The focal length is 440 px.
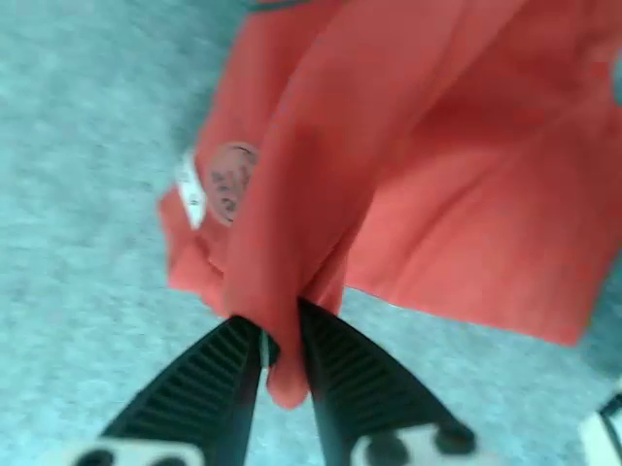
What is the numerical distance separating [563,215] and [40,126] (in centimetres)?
25.8

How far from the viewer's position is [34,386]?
28.8 cm

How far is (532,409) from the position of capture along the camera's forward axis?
241mm

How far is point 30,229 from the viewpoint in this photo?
9.87 inches

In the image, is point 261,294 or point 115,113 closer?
point 261,294

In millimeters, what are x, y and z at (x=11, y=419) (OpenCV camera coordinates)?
(-206, 128, 301)

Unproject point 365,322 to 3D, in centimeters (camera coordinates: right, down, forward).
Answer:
(3.1, 4.9, 24.0)

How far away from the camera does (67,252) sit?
25.2 centimetres

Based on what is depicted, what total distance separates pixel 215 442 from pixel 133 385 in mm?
224

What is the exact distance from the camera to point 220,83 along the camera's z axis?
0.687ft

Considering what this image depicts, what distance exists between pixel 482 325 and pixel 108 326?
0.214 meters

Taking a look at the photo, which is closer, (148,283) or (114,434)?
(114,434)

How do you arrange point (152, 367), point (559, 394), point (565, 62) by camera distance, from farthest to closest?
point (152, 367), point (559, 394), point (565, 62)

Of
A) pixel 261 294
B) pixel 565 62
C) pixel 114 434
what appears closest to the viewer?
pixel 114 434

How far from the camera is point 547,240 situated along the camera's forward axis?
0.644ft

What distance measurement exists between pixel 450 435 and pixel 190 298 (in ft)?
0.647

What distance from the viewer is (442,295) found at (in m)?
0.213

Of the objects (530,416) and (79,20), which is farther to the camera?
(530,416)

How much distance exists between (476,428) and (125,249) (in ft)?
0.730

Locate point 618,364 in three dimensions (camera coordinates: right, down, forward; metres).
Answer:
(0.160, 0.068, 0.227)

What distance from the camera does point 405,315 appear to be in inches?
9.26

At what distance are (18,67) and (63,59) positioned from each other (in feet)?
0.086

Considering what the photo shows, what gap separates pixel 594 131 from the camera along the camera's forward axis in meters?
0.179
